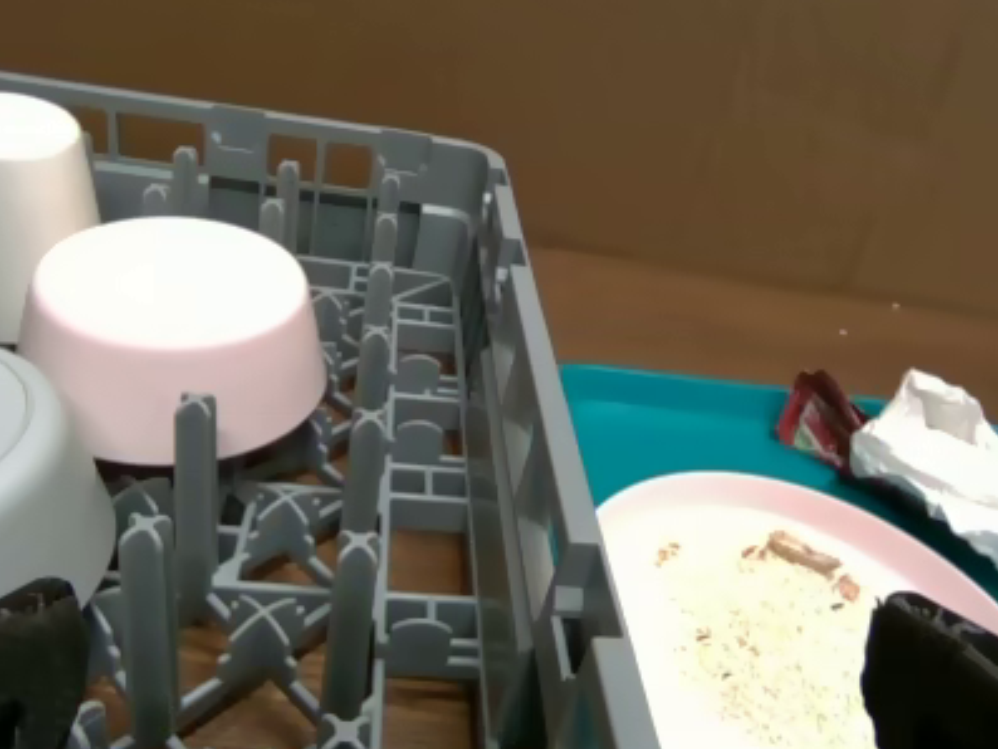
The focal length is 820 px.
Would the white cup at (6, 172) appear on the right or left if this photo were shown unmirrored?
left
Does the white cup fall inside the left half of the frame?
yes
